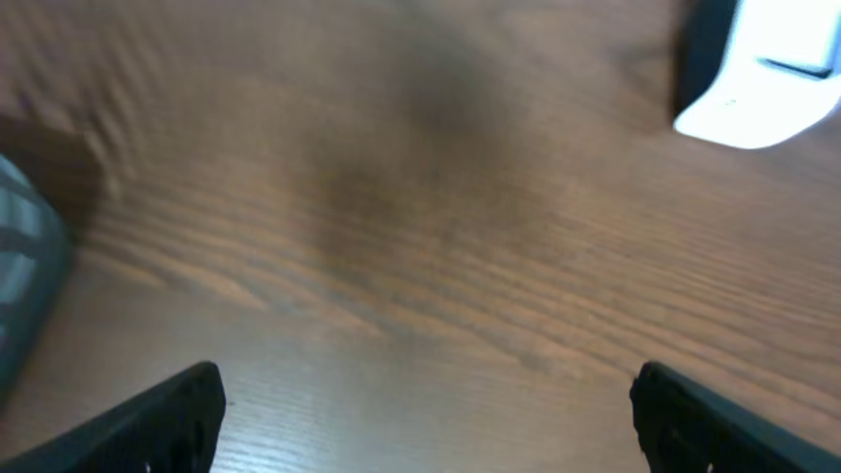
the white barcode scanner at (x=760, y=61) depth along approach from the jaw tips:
9.3 in.
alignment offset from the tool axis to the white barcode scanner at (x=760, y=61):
8.9 in to the right, then 2.1 in up.
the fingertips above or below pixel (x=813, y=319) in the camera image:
Below.
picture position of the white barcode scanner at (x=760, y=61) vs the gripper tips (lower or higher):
Higher.
